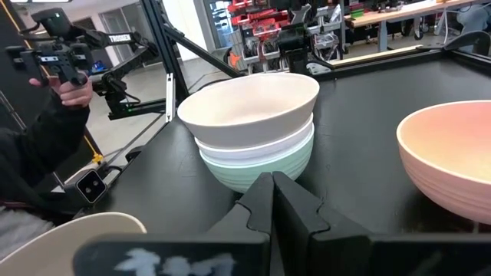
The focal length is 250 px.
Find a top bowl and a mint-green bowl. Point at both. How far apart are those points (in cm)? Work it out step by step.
Top bowl: at (251, 110), depth ≈ 37.0 cm
Mint-green bowl: at (238, 176), depth ≈ 26.3 cm
Offset in the image plane ≈ 8.4 cm
Depth offset = 37.0 - 26.3 = 10.7 cm
Distance = sqrt(offset in the image plane^2 + depth offset^2) = sqrt(8.4^2 + 10.7^2) = 13.6 cm
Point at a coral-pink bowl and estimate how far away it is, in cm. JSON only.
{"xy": [443, 133], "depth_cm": 27.9}
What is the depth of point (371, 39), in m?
3.482
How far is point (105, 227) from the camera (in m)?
0.241
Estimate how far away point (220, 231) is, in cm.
5.7
